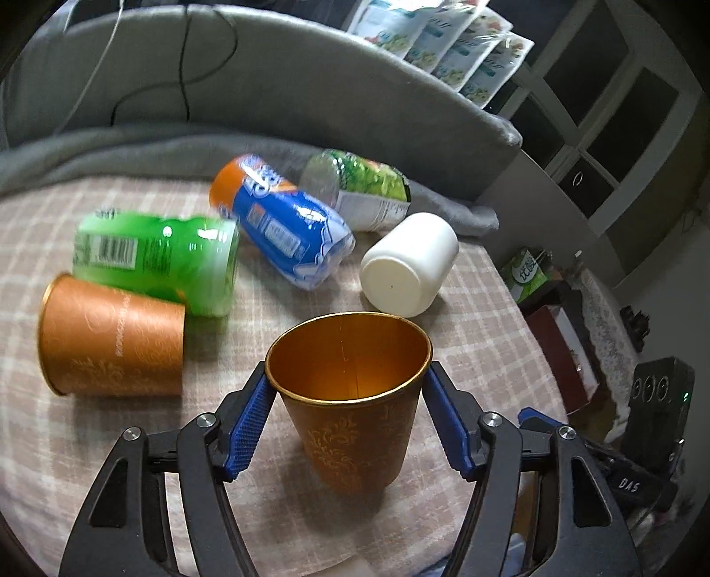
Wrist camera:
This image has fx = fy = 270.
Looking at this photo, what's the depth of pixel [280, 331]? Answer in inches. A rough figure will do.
The estimated depth of pixel [280, 331] from the camera is 8 in.
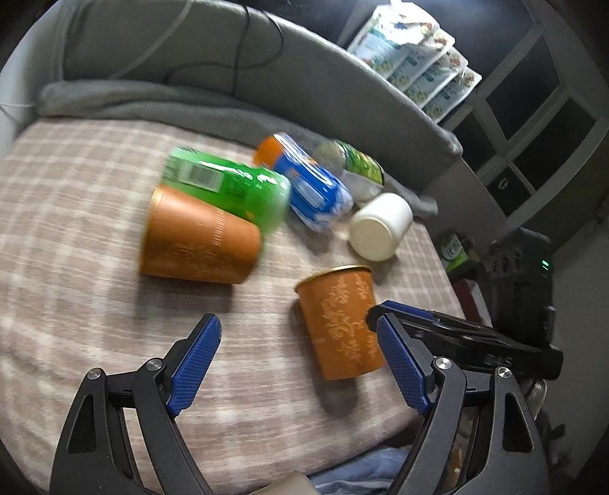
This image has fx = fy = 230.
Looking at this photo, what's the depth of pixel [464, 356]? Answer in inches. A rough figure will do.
The estimated depth of pixel [464, 356] from the camera is 4 in.
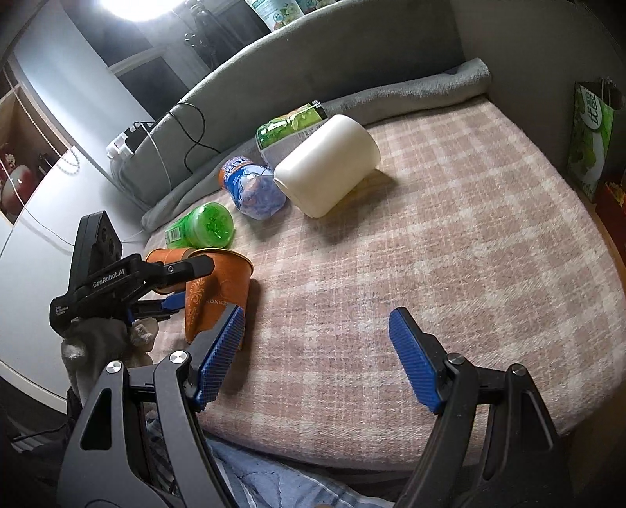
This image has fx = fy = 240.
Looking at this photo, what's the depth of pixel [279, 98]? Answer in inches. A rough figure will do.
The estimated depth of pixel [279, 98] from the camera is 13 in.
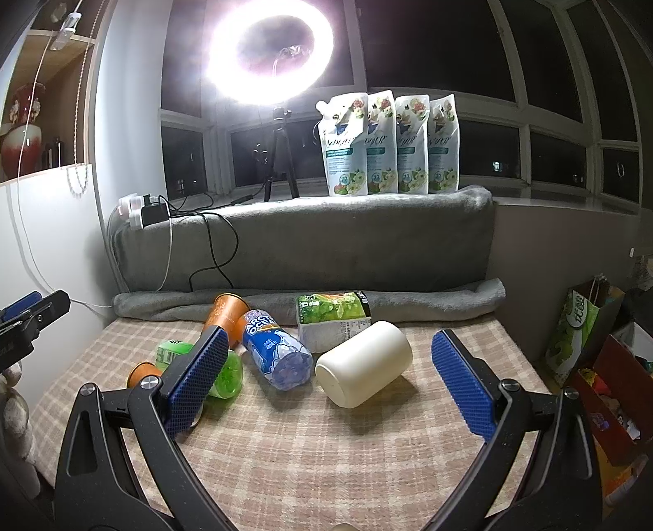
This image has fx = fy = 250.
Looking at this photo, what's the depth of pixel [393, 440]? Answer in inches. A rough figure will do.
The estimated depth of pixel [393, 440] from the camera is 8 in.
